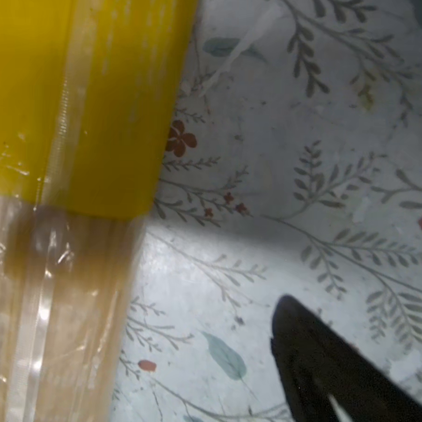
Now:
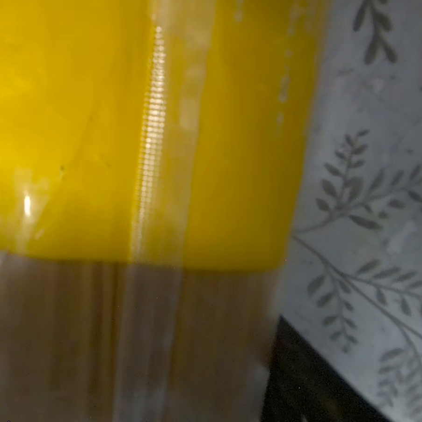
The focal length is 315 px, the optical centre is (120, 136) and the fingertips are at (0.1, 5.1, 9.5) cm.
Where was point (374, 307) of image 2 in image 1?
[353, 263]
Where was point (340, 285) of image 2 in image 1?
[324, 251]
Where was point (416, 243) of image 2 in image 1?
[373, 212]
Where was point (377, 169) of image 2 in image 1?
[332, 165]
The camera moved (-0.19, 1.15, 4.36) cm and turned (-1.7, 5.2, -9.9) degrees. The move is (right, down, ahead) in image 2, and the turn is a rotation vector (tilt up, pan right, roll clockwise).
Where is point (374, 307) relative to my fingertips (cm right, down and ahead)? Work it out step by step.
In image 1: (353, 263)
Lens distortion: small
With the camera's turn undone = (353, 263) rotated by (1.7, -5.2, 9.9) degrees = (287, 279)
Parallax in x = 287 − 374 = -87 px
Pixels from centre = 287 − 120 = 167 px
Depth = (focal length × move right − pixels from centre × move ahead) / parallax = (315 × (-0.19) − 167 × 4.36) / (-87) = (-59.85 − 728.12) / (-87) = -787.97 / (-87) = 9.1 cm
Right of the camera ≈ 7.4 cm
Down from the camera ≈ 4.6 cm
From the fingertips = (right, down, depth) − fingertips = (7.4, 4.6, 9.1) − (0.1, 5.1, 9.5) = (7.3, -0.5, -0.4) cm
If I closed now, would that point be between the fingertips? no
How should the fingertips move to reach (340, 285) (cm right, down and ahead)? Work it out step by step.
In image 1: (324, 251)
Lens distortion: small
With the camera's turn undone = (324, 251) rotated by (1.7, -5.2, 9.9) degrees = (264, 264)
Parallax in x = 264 − 340 = -76 px
Pixels from centre = 264 − 120 = 144 px
Depth = (focal length × move right − pixels from centre × move ahead) / parallax = (315 × (-0.19) − 144 × 4.36) / (-76) = (-59.85 − 627.84) / (-76) = -687.69 / (-76) = 9.0 cm
Right of the camera ≈ 6.3 cm
Down from the camera ≈ 4.0 cm
From the fingertips = (right, down, depth) − fingertips = (6.3, 4.0, 9.0) − (0.1, 5.1, 9.5) = (6.2, -1.1, -0.5) cm
If I closed now, would that point be between the fingertips? no
